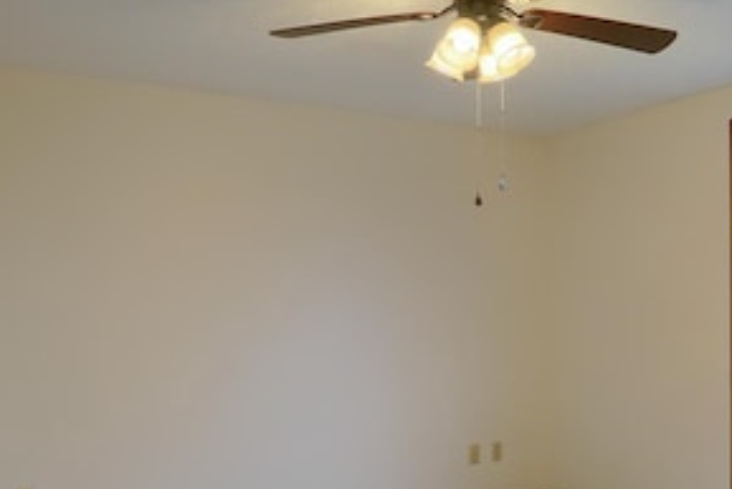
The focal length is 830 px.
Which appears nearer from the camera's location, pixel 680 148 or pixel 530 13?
pixel 530 13

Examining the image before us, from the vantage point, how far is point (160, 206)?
167 inches

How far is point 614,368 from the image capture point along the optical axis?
453 cm

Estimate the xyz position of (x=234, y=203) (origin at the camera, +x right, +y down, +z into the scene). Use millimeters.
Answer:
(-640, -192, 4373)

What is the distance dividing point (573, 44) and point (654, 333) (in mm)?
1731

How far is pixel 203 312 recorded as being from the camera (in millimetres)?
4274

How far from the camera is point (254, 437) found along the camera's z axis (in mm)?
4326

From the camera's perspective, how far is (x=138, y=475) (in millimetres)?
4098

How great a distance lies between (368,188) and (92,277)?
148 centimetres

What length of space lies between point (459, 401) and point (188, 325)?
5.33 feet

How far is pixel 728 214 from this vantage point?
3818mm

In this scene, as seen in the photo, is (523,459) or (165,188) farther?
(523,459)

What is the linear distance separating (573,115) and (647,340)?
1.32 meters

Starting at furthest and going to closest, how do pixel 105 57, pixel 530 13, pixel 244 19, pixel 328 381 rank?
pixel 328 381
pixel 105 57
pixel 244 19
pixel 530 13

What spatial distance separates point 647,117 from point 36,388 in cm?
329

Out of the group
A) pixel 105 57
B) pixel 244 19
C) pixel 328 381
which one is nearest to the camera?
pixel 244 19

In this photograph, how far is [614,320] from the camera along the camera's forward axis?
14.9 feet

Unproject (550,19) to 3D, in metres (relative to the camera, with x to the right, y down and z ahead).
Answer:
(0.54, -0.65, 2.39)

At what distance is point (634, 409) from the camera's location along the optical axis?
4362 millimetres

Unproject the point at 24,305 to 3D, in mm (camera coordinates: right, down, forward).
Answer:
(-1500, 289, 3980)

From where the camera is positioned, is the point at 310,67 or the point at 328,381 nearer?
the point at 310,67

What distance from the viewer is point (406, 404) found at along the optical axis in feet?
15.4

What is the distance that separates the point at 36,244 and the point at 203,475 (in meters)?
1.33
